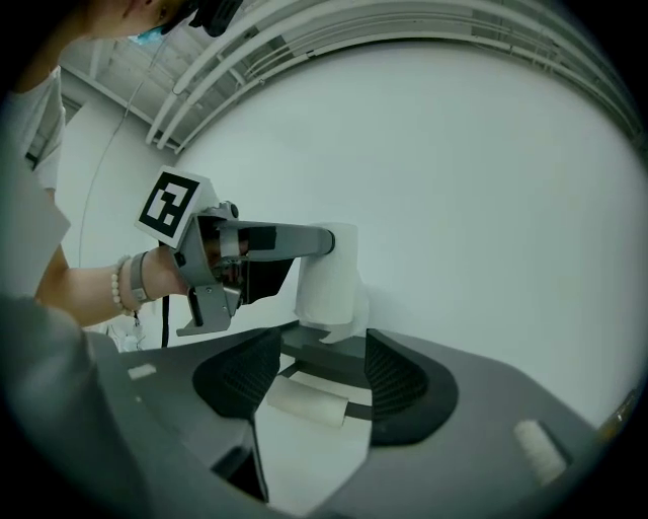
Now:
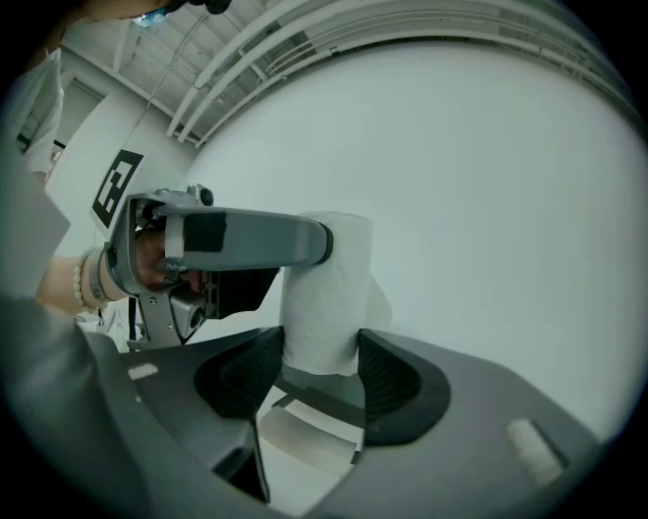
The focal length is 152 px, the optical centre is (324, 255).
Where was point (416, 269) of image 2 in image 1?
[382, 254]
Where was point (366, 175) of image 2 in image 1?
[339, 182]
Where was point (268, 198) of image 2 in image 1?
[257, 204]
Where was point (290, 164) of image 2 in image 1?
[274, 173]
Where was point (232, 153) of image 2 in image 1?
[215, 161]
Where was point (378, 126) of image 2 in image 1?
[349, 136]
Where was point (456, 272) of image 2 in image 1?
[413, 254]
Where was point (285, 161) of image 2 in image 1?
[269, 170]
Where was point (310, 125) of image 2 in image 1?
[290, 134]
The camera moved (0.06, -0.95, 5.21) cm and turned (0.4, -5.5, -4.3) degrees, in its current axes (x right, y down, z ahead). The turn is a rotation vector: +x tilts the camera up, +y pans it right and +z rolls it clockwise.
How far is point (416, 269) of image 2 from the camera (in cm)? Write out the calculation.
Match in image 1: (382, 254)
Lens distortion: too large to triangulate
Depth by eye ≈ 16.9 cm
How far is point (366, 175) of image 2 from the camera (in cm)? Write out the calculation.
Match in image 1: (339, 182)
Lens distortion: too large to triangulate
Depth by eye ≈ 23.1 cm
